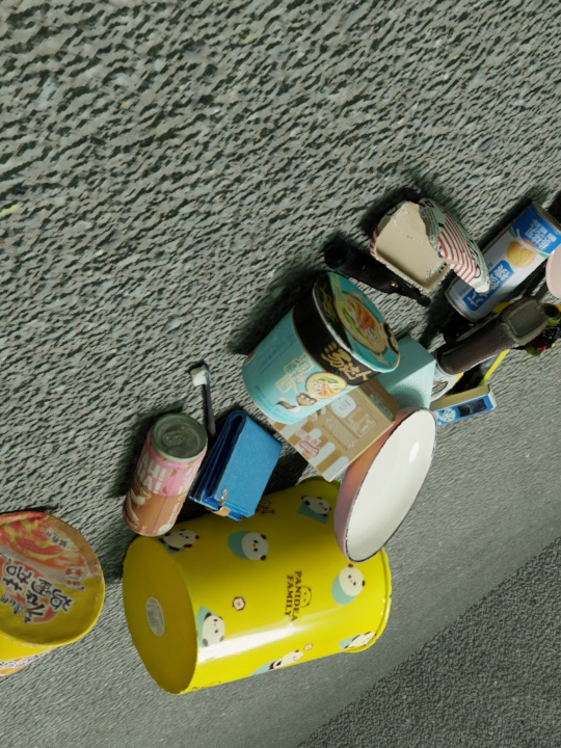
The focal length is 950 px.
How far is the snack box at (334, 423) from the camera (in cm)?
98.6
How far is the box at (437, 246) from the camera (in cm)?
88.9
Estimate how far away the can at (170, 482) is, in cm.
95.1
